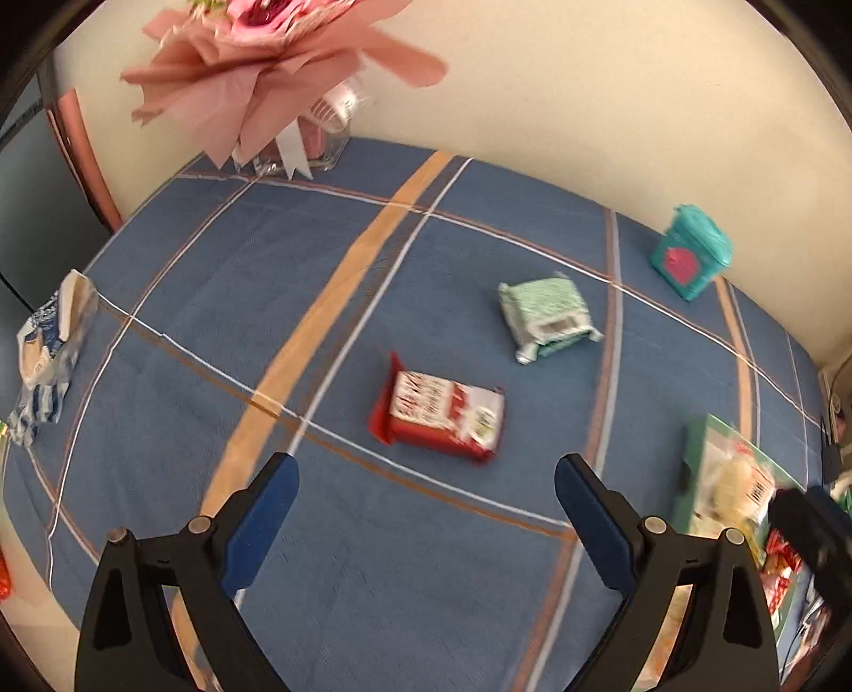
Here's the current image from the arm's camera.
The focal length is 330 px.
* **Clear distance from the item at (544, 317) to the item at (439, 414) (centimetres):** 4
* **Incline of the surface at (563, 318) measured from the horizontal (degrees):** 5
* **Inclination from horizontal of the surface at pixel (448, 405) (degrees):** 1
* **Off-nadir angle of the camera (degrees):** 30
